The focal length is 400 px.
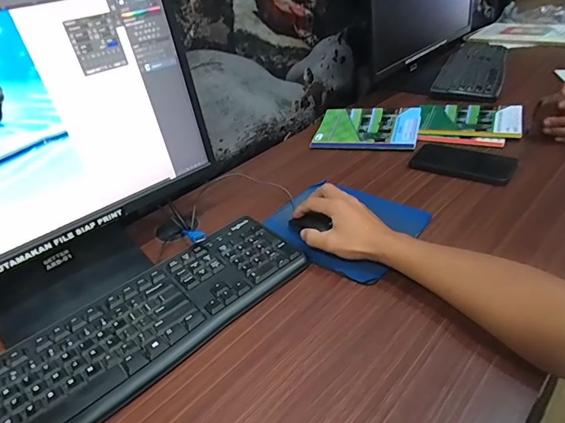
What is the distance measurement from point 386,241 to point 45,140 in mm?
416

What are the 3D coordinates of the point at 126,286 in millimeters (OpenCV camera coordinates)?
(-197, 95, 516)

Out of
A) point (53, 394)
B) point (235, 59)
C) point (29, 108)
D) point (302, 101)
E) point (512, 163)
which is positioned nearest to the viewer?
point (53, 394)

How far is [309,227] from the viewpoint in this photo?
54.0cm

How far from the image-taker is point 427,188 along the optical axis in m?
0.687

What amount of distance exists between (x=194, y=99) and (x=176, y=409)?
397 millimetres

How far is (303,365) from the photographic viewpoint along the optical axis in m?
0.405

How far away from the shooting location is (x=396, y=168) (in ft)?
2.303

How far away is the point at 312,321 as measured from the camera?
45.0 cm

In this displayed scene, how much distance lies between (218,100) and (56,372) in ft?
1.725

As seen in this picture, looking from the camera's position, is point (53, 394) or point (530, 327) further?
point (53, 394)

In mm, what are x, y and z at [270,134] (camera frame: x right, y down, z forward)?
(-26, -169, 876)

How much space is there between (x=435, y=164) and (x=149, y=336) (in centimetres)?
51.4

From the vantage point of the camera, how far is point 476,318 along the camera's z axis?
1.285 feet

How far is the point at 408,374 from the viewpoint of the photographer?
0.377 m

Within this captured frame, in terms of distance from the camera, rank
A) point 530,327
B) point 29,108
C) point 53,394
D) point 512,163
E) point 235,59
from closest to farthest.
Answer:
point 530,327 → point 53,394 → point 29,108 → point 512,163 → point 235,59

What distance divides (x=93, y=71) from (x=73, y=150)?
9.7 centimetres

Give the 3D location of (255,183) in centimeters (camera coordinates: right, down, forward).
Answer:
(-4.5, -4.6, 66.9)

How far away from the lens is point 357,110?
0.855 m

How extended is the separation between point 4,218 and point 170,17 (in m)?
0.313

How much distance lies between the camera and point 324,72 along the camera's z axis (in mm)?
934

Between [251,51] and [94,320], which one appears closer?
[94,320]

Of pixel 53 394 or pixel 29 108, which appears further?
pixel 29 108
